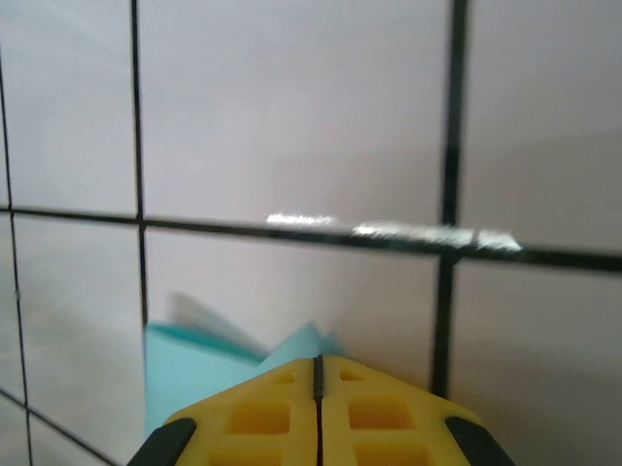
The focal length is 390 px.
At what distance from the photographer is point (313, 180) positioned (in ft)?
0.305

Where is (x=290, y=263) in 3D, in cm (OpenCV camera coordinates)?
(-0.5, 0.7, 9.9)

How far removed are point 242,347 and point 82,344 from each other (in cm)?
9.0

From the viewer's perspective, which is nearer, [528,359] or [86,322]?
[528,359]

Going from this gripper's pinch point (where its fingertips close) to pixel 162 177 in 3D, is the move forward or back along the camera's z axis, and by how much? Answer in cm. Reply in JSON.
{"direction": "forward", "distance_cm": 2.8}

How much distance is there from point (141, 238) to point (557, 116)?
12.1 cm

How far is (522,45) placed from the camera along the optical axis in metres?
0.068

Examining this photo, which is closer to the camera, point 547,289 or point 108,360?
point 547,289

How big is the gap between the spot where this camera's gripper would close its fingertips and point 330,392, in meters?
0.023

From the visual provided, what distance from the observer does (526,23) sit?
0.221 ft

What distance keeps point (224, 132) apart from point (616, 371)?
0.101 m

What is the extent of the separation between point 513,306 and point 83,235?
15.0 cm

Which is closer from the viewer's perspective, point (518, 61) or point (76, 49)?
point (518, 61)

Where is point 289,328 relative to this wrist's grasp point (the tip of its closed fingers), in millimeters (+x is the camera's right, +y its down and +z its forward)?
(-8, -10, 8)

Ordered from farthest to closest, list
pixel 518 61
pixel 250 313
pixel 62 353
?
1. pixel 62 353
2. pixel 250 313
3. pixel 518 61

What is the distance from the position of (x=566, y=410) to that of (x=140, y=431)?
138mm

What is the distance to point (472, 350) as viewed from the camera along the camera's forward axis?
7.7 centimetres

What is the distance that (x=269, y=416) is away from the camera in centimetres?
7.1

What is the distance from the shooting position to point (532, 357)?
2.82 inches

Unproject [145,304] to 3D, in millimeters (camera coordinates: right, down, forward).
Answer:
(-57, 23, 133)

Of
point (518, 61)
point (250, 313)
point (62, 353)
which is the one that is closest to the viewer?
point (518, 61)

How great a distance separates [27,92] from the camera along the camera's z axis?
0.161 m

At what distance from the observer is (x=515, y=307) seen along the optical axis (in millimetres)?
73

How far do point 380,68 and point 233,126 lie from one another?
0.043 metres

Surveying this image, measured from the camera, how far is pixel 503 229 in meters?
0.072

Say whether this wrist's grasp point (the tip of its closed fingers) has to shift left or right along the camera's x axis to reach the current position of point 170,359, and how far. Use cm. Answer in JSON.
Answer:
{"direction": "left", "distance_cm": 4.8}

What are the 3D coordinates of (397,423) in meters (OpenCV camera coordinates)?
(0.016, 0.034, 0.070)
